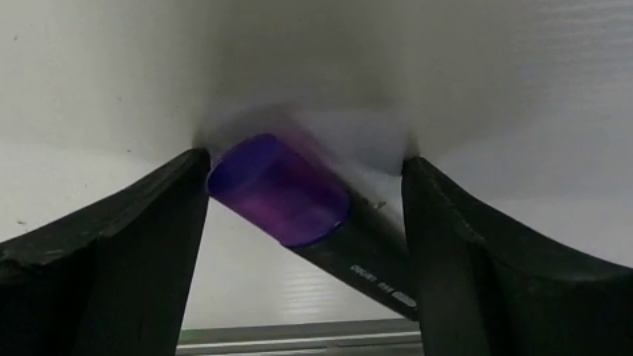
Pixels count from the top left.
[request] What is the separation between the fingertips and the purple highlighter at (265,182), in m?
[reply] About 0.021 metres.
